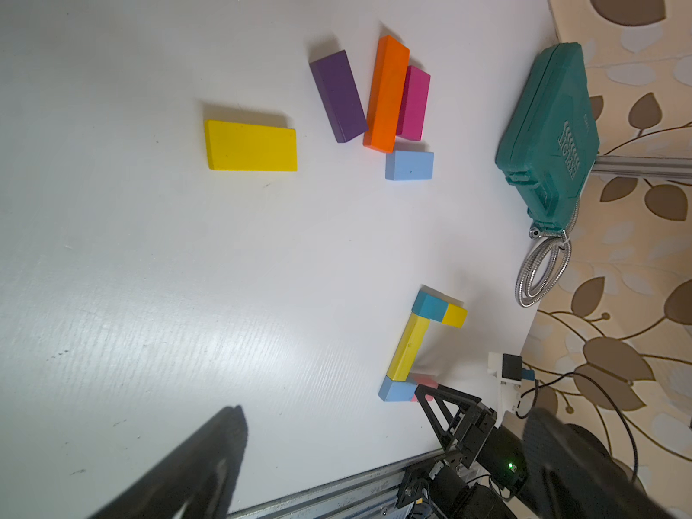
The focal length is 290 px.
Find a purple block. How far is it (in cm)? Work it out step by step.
Location: (330, 69)
Edge pixels: (323, 103), (357, 91)
Span in the image = √((357 − 323)² + (103 − 91)²) = 36 px
Actual span ≈ 3.1 cm
Distance from the camera = focal length × actual span / span in the image = 290 × 3.1 / 36 = 25.0 cm
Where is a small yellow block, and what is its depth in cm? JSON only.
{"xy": [456, 314], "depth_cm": 44.5}
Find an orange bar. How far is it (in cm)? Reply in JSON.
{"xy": [393, 55], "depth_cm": 26.1}
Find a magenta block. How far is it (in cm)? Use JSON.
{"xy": [416, 87], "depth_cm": 28.6}
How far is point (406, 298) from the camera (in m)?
0.381
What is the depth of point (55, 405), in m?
0.184
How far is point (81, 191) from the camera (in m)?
0.167
